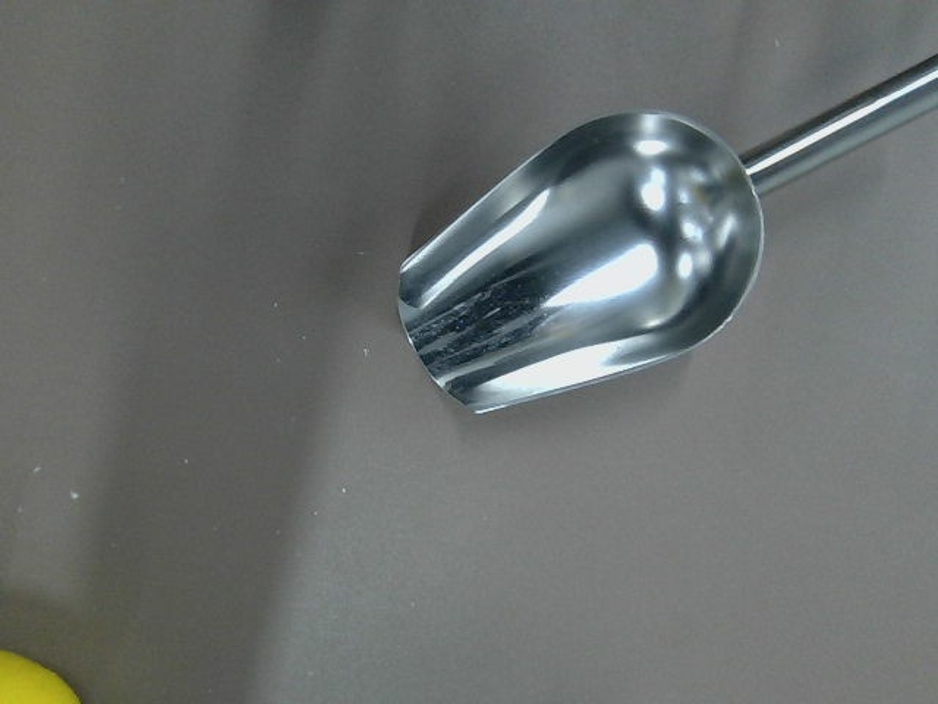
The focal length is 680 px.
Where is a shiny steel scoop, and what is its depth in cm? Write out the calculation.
Pixel: (610, 255)
Opposite edges: (644, 114), (716, 331)
Span in pixels = sqrt((716 - 644)^2 + (331 - 114)^2) = 229 px
Physical span: about 8.7 cm
Distance from the camera = focal length * physical span / span in pixels = 680 * 8.7 / 229 = 25.8 cm
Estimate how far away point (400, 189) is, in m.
0.29
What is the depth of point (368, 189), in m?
0.29
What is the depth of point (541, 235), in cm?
27.5
